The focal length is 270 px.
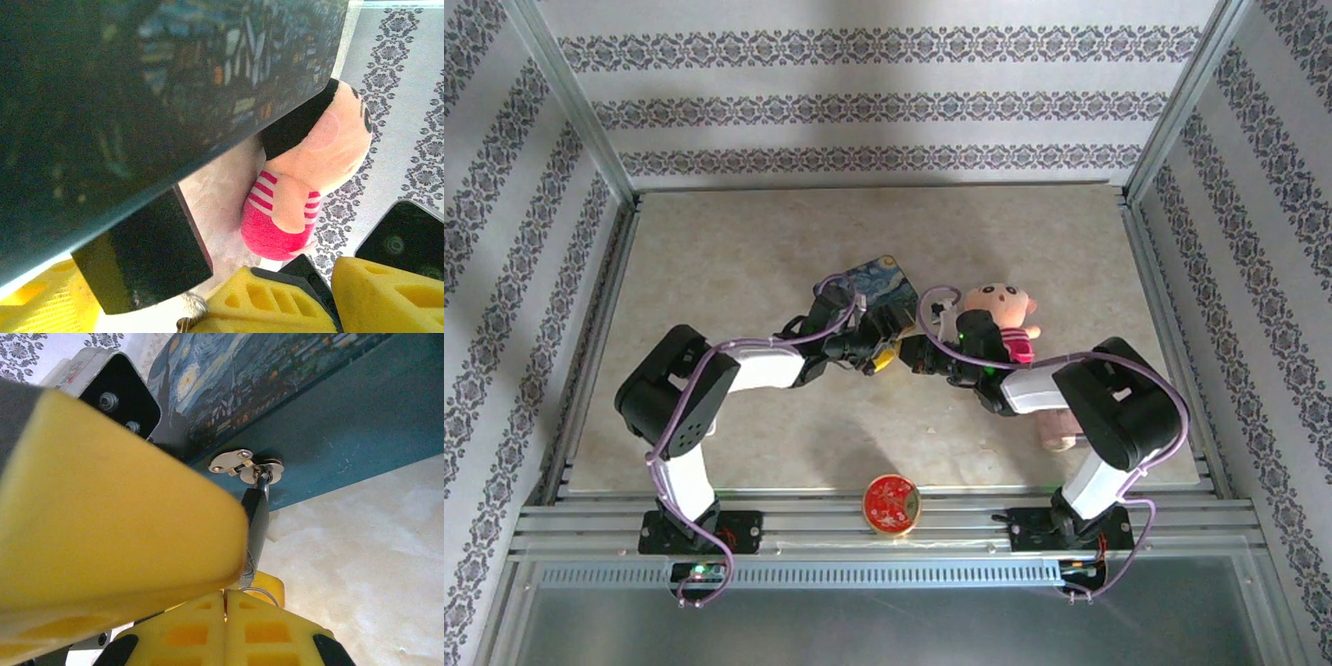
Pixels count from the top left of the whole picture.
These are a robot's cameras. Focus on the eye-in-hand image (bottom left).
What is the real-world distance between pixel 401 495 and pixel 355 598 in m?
0.051

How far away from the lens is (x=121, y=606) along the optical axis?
0.035 m

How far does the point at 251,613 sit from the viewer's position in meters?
0.074

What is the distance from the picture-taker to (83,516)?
0.111 ft

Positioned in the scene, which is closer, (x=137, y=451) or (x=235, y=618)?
(x=137, y=451)

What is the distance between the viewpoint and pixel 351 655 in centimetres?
11.8

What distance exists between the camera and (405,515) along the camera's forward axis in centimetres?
11.8

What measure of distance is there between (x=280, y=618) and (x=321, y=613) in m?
0.075

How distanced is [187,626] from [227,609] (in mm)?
13

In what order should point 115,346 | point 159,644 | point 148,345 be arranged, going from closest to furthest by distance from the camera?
point 159,644 → point 148,345 → point 115,346

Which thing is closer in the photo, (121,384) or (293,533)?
(121,384)

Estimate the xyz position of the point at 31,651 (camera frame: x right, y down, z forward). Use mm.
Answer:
(-29, 22, 40)

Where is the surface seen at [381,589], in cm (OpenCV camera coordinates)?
(6.9, 3.8, 11.7)

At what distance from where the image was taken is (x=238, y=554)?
1.74 inches

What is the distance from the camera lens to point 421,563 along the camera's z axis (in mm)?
109

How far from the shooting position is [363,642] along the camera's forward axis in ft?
0.382

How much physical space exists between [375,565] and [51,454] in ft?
0.427
